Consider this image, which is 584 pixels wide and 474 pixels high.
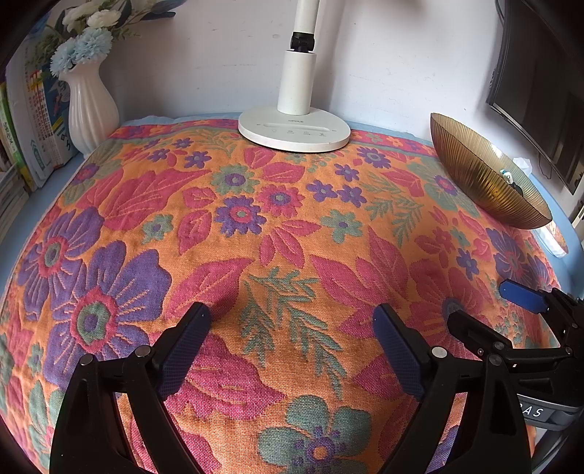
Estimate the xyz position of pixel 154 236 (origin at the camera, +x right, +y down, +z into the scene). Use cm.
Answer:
(-10.0, -0.6, 14.6)

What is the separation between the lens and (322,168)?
225 millimetres

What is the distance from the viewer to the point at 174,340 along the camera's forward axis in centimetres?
7.4

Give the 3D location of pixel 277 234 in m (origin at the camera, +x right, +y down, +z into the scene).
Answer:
(-0.008, -0.007, 0.161)

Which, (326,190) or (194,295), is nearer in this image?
(194,295)

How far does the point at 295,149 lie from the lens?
237 mm

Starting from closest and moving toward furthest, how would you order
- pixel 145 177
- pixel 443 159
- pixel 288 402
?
1. pixel 288 402
2. pixel 145 177
3. pixel 443 159

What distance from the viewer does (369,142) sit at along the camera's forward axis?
0.961ft

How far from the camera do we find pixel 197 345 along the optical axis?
3.57 inches

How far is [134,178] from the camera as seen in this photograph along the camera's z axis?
0.606 ft

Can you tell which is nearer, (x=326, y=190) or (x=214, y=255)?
(x=214, y=255)

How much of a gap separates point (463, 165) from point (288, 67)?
0.853ft

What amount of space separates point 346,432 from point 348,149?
0.291 meters

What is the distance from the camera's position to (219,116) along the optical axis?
0.294 metres

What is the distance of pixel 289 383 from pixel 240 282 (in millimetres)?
66

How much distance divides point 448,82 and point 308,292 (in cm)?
50.9

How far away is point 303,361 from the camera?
0.106 metres

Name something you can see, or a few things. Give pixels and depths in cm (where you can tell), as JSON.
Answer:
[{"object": "amber ribbed bowl", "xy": [482, 175]}, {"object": "floral cloth", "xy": [256, 237], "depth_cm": 15.7}, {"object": "white vase", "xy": [91, 109]}]
